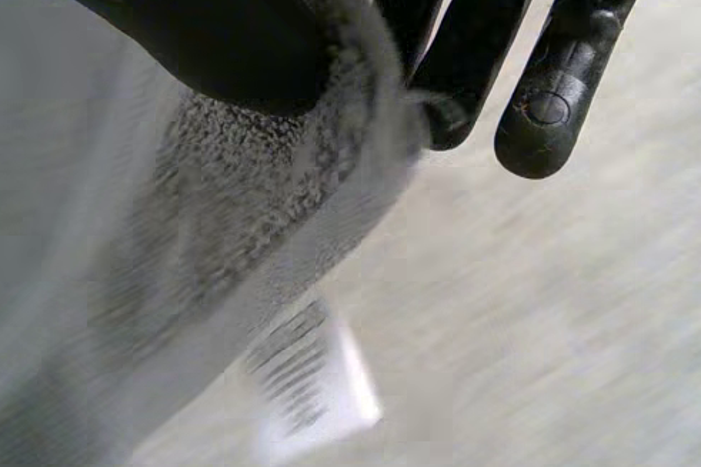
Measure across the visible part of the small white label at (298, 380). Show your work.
Actual size: about 10.1 cm
Endpoints: (261, 396), (360, 355)
Size in pixels = sqrt((360 - 261)^2 + (396 - 355)^2) = 107 px
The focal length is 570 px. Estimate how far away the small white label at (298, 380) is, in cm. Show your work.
Depth = focal length * actual size / size in pixels = 570 * 10.1 / 107 = 53.8 cm
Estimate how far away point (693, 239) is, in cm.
61.9
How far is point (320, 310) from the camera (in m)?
0.55
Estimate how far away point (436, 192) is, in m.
0.60
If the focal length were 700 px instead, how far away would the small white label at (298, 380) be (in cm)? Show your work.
Depth = focal length * actual size / size in pixels = 700 * 10.1 / 107 = 66.1 cm
